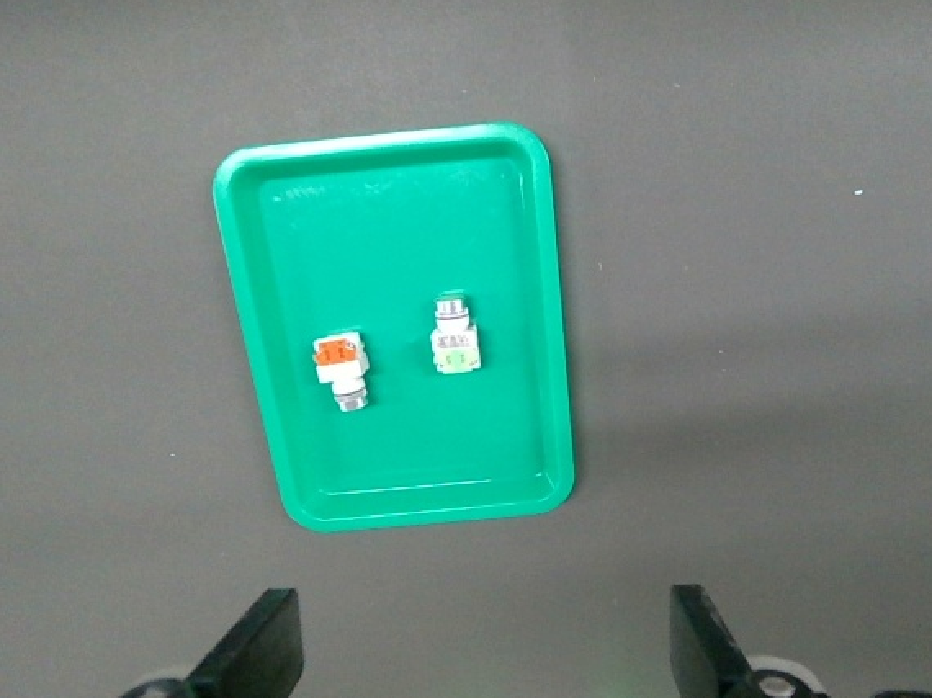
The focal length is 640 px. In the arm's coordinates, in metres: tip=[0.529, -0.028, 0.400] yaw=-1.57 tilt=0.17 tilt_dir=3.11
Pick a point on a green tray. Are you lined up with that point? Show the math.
Green tray: pixel (394, 218)
Spot straight below the gripper: (518, 341)
Gap right in the image ≈ -0.099 m
Gap up in the image ≈ 0.106 m
Image right, in the arm's axes = (cos(yaw), sin(yaw)) = (cos(-1.57), sin(-1.57)) = (0.001, -1.000)
Image up, in the arm's axes = (-sin(yaw), cos(yaw)) = (1.000, 0.001)
Move = gap right * image right + gap up * image up = -0.099 * (0.001, -1.000) + 0.106 * (1.000, 0.001) = (0.106, 0.099) m
Goal = tip + move = (0.529, -0.028) + (0.106, 0.099) = (0.635, 0.071) m
Length of the move = sqrt(0.106^2 + 0.099^2) = 0.145 m
Lined up (within 0.02 m)? 0.145 >= 0.02, so no
